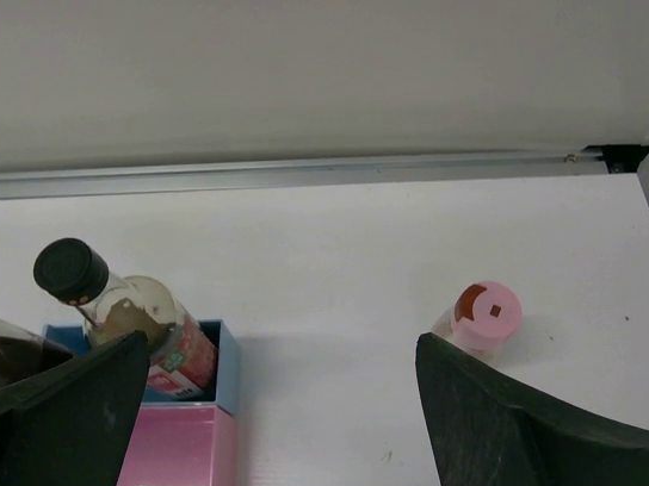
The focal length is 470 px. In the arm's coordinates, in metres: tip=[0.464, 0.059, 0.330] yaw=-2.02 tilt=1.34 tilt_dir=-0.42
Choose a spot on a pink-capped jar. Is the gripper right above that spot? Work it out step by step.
Pink-capped jar: at (484, 316)
Where the gripper would land: (330, 455)
Offset right in the picture ≈ 0.125 m
Offset up in the picture ≈ 0.087 m
Picture right, in the arm's axes = (cos(yaw), sin(yaw)) = (cos(-2.02), sin(-2.02)) = (-0.434, -0.901)
Picture up, in the arm's axes = (-sin(yaw), cos(yaw)) = (0.901, -0.434)
Move = offset right × picture right + offset up × picture up = 0.125 × (-0.434, -0.901) + 0.087 × (0.901, -0.434) = (0.024, -0.150) m
Target = tip + move = (0.464, 0.059) + (0.024, -0.150) = (0.488, -0.091) m
Length of the move = √(0.024² + (-0.150)²) = 0.152 m
Lined up (within 0.02 m)? 0.152 ≥ 0.02, so no
